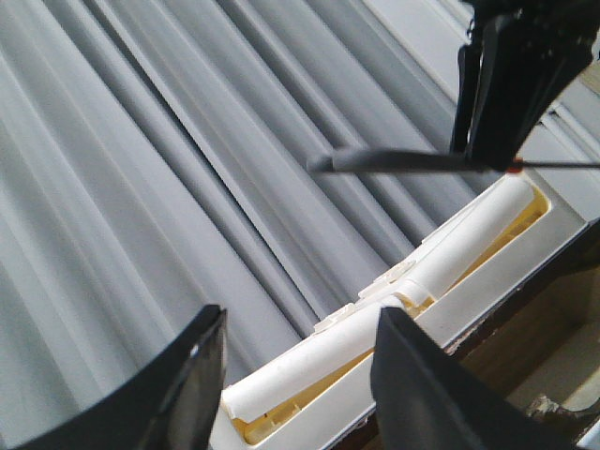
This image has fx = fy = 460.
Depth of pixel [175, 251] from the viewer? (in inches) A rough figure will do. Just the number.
36
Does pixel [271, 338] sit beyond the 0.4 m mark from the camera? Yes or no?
yes
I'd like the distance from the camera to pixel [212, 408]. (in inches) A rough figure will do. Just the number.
4
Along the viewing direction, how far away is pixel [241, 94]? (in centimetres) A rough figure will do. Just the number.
101
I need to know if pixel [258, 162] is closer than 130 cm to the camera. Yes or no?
yes
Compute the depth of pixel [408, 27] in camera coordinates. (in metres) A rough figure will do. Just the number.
1.12
